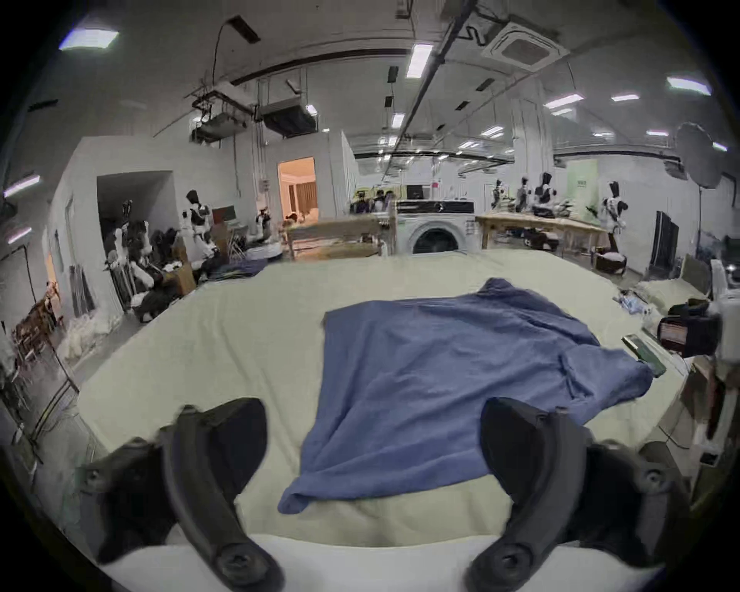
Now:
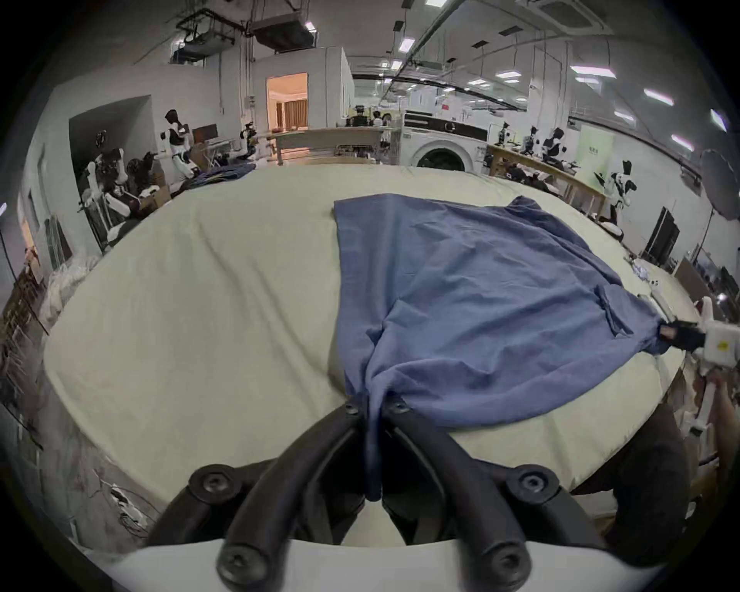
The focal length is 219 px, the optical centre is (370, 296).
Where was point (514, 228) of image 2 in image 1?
[479, 315]
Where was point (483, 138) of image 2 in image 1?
[471, 210]
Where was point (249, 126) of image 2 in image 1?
[263, 211]
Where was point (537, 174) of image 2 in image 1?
[534, 226]
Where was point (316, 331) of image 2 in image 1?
[300, 421]
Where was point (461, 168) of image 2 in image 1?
[455, 244]
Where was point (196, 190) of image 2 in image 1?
[216, 283]
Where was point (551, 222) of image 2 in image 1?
[521, 297]
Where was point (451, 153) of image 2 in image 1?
[444, 231]
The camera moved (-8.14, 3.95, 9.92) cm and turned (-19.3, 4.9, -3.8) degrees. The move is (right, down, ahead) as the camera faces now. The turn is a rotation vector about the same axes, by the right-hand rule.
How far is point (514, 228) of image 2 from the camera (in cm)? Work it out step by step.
Same point in image 1: (479, 315)
Lens distortion: too large to triangulate
Depth ≈ 36.7 cm
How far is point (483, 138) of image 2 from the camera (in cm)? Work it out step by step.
Same point in image 1: (471, 210)
Lens distortion: too large to triangulate
Depth ≈ 107.1 cm
